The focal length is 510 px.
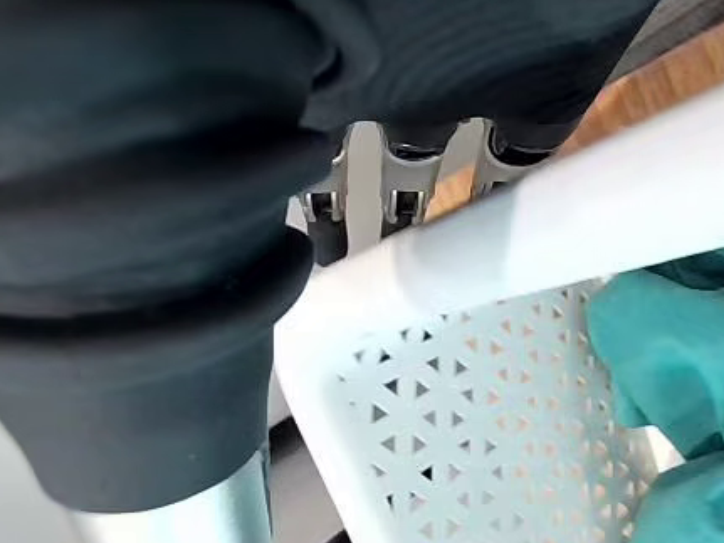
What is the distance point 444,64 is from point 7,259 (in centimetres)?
5.9

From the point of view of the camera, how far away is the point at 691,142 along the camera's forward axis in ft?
0.26

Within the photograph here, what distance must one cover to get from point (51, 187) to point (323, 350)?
9.6cm

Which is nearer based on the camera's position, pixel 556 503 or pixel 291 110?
pixel 291 110

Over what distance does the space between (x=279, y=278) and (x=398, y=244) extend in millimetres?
63

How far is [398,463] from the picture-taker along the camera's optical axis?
5.55 inches

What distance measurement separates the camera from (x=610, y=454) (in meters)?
0.19

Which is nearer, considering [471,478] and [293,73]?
[293,73]

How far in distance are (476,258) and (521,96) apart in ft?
0.11

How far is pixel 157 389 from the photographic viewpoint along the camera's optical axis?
0.06 m

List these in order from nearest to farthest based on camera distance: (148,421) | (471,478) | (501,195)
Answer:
(148,421), (501,195), (471,478)

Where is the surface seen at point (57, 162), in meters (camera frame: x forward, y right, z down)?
(0.047, -0.026, -0.009)

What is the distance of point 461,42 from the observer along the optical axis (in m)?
0.07

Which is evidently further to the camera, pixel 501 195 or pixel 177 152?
pixel 501 195

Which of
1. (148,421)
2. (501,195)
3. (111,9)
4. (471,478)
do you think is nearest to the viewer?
(111,9)

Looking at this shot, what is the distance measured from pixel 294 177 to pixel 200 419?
33mm

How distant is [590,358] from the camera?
19.6 centimetres

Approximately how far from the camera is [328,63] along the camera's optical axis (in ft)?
0.21

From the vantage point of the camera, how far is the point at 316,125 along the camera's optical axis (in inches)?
3.09

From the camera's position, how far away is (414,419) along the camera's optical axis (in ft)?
0.48

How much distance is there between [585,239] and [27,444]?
0.09 m

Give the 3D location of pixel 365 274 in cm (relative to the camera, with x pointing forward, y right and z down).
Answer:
(13.1, 0.1, 0.1)

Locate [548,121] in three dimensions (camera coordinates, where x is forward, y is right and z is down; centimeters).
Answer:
(9.9, 3.6, -2.9)
